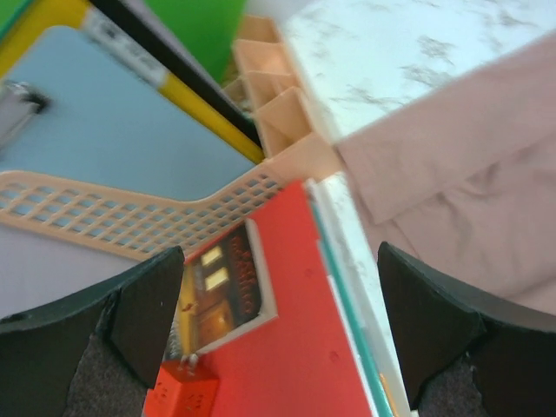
Prompt: Please estimate how far point (454,124) lies from the red folder at (295,347). (Unit: inches) Round it.
Response: Roughly 12 inches in a straight line.

Prompt: does point (205,189) sit further than 10 inches away from the lens
(yes/no)
Response: Yes.

Prompt: Less than 30 inches between the lens and point (261,325)? (yes/no)
Response: Yes.

Prompt: Looking at this photo, is the red folder at (295,347) farther from the camera than point (31,326)? (yes/no)
Response: Yes.

Prompt: what's the gap in depth from point (454,124) to point (314,71)
(Unit: inches) Round it.
Response: 6 inches behind.

Prompt: Could you estimate how far point (354,174) is from the camera? (Unit: inches) Round it.
Response: Depth: 17 inches.

